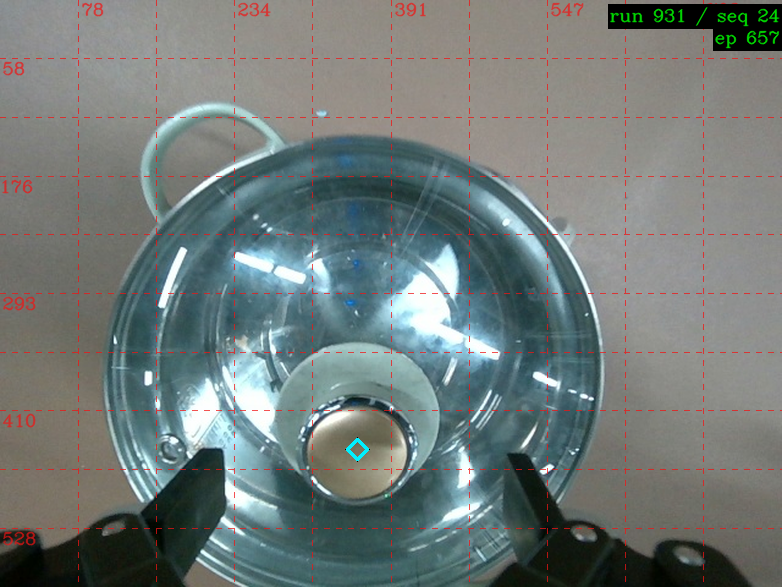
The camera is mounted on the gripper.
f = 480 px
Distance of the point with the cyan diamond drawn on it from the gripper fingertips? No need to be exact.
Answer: 0.01 meters
